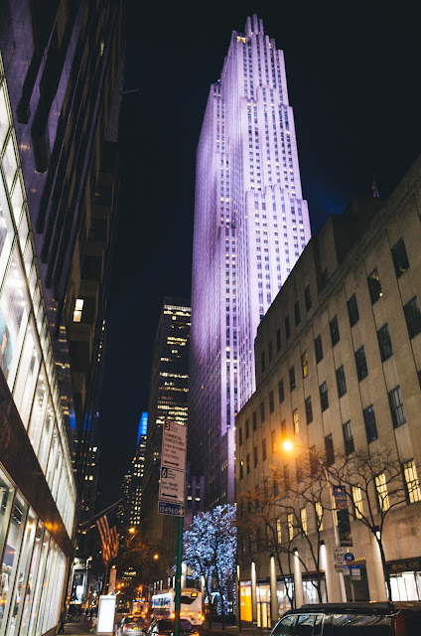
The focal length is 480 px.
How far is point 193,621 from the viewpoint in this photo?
4138 cm

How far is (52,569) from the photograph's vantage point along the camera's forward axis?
27547 mm

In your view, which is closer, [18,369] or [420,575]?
[18,369]

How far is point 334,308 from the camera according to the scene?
3631 cm

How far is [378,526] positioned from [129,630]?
85.6ft

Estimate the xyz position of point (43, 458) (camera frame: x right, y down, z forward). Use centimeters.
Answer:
(-699, 587, 1995)

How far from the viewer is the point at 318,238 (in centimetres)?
4306

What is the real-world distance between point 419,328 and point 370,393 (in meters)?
5.85

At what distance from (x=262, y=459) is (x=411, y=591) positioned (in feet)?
82.4

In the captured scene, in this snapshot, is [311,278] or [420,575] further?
[311,278]

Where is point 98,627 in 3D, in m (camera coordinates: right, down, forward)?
(-6.09, 16.87, 26.06)

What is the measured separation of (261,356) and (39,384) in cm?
4062

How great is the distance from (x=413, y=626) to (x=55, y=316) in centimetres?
1740

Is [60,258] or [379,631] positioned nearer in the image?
[379,631]

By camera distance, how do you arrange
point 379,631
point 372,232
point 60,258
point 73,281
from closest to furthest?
1. point 379,631
2. point 60,258
3. point 372,232
4. point 73,281

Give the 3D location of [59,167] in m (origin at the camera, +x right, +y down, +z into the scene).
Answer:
(-6.73, -6.68, 21.23)

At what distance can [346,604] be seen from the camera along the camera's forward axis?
8.21 meters

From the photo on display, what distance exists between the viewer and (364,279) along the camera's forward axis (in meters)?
32.1

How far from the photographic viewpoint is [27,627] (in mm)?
19000

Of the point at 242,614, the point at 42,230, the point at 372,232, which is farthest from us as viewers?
the point at 242,614

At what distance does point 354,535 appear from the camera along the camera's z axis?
29.2 meters

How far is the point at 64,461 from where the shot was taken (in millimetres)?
29000

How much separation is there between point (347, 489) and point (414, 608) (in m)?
25.4
